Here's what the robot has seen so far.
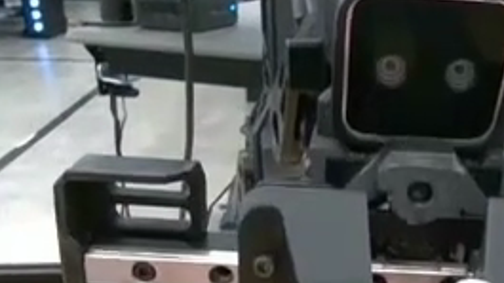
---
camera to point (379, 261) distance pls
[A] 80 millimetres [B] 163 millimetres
[B] 163 millimetres
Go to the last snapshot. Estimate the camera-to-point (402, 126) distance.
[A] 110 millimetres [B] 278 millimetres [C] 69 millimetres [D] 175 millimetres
[D] 175 millimetres
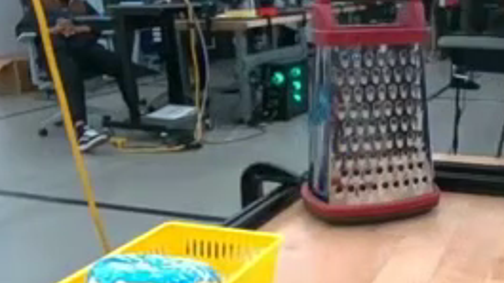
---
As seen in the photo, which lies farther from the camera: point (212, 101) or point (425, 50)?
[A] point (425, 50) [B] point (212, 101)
[B] point (212, 101)
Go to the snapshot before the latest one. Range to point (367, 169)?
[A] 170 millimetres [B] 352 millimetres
[A] 170 millimetres
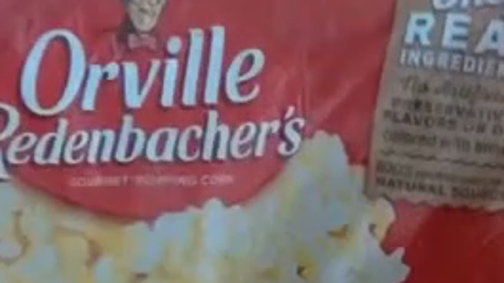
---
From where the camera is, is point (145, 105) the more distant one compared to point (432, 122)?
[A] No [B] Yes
[B] Yes
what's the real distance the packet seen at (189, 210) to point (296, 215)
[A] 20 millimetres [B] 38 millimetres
[A] 20 millimetres
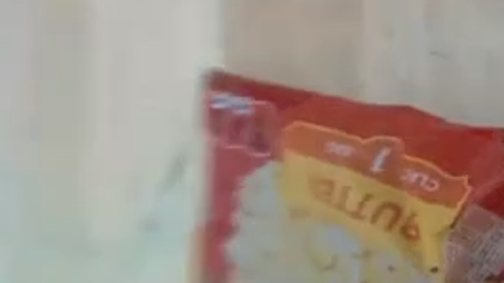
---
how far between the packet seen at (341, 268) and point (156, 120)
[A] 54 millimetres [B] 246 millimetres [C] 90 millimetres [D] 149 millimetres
[C] 90 millimetres
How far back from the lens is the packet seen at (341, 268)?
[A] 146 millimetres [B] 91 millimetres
[A] 146 millimetres
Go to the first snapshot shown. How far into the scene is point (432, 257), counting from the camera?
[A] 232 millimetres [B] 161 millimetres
[B] 161 millimetres
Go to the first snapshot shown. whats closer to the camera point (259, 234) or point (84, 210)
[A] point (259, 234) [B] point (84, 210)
[A] point (259, 234)
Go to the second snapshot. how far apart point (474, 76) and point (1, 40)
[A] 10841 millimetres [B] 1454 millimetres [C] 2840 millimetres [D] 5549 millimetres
[D] 5549 millimetres
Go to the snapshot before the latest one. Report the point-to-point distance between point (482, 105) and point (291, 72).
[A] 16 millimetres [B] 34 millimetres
[B] 34 millimetres
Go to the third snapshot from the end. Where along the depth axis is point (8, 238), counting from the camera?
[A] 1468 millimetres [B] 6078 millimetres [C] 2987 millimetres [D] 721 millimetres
[C] 2987 millimetres
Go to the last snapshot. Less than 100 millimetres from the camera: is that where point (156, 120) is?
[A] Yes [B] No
[B] No
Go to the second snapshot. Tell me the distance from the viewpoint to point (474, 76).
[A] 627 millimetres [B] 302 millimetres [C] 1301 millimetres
[C] 1301 millimetres
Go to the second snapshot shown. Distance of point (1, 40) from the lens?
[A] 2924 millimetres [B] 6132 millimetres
[B] 6132 millimetres
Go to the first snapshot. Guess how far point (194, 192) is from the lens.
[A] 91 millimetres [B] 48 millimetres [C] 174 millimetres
[C] 174 millimetres
